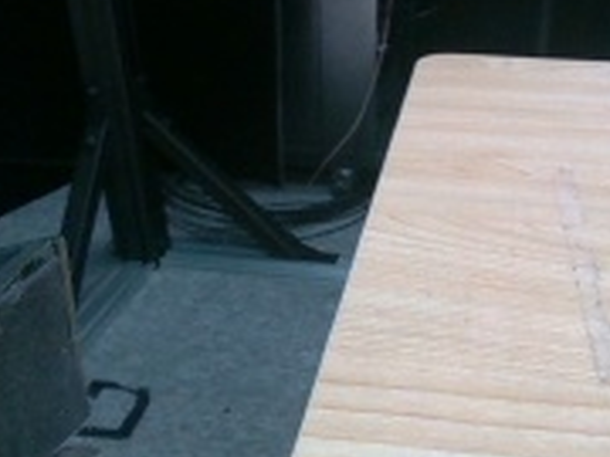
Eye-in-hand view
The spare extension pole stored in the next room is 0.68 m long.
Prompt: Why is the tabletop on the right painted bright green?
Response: The tabletop isn't green; it has a light wood-grain finish.

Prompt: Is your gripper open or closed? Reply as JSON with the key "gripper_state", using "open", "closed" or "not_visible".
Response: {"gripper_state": "not_visible"}

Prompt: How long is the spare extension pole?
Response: 0.68 m

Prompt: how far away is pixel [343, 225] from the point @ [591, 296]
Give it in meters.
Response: 1.29 metres

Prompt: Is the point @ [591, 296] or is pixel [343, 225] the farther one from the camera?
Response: pixel [343, 225]

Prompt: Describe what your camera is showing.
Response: A light wood-grain tabletop fills the right side, with a dark braced frame, coiled cables and a grey box-like object on the grey floor to the left.

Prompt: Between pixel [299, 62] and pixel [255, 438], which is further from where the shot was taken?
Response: pixel [299, 62]

